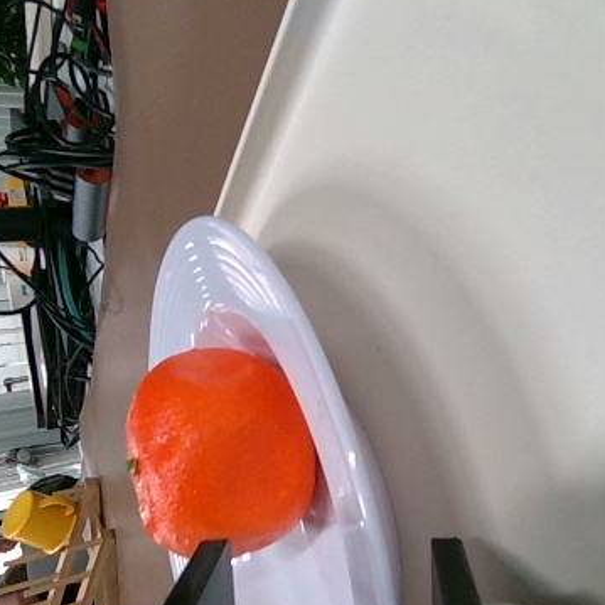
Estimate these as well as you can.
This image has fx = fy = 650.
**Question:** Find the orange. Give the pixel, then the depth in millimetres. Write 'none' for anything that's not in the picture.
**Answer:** (x=219, y=472), 209 mm

